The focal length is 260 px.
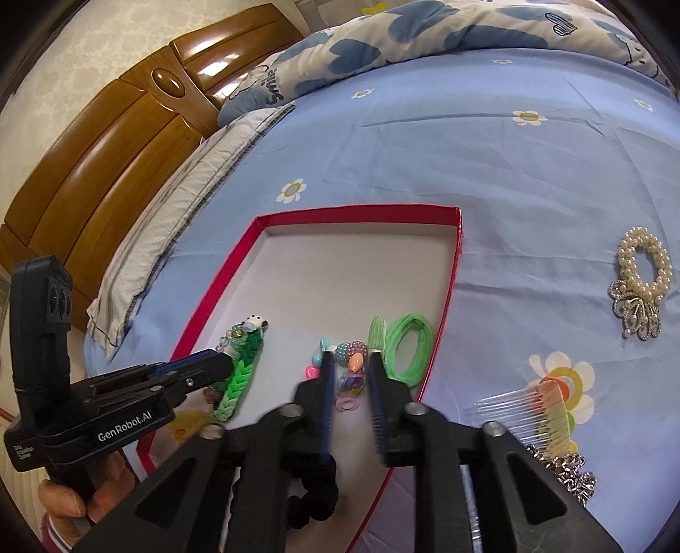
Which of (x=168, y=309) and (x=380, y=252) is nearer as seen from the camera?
(x=380, y=252)

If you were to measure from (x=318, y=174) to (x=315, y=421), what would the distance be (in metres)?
0.30

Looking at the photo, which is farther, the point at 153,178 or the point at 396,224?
the point at 153,178

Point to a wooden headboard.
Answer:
[98,158]

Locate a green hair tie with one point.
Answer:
(410, 345)

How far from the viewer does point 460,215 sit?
0.15 m

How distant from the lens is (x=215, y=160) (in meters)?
0.50

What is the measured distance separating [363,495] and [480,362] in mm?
99

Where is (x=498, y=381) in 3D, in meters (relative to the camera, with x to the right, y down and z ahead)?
(0.082, 0.048, 0.118)

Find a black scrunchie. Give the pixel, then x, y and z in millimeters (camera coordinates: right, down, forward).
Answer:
(315, 494), at (-16, 105, 107)

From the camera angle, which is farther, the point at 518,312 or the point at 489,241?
the point at 489,241

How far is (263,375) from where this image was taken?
7.28 inches

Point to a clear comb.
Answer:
[527,409]

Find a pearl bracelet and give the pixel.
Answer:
(642, 277)

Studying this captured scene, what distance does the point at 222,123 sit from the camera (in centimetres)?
68.8

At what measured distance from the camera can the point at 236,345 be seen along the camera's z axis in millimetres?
193

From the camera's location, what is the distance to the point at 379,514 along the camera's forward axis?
103 mm

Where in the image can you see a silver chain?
[565, 472]

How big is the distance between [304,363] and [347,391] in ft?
0.14

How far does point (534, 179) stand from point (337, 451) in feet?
0.84

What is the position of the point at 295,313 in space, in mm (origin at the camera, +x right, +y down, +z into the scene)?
(-40, 16, 205)

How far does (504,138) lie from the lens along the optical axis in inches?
8.05

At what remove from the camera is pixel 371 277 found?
192mm
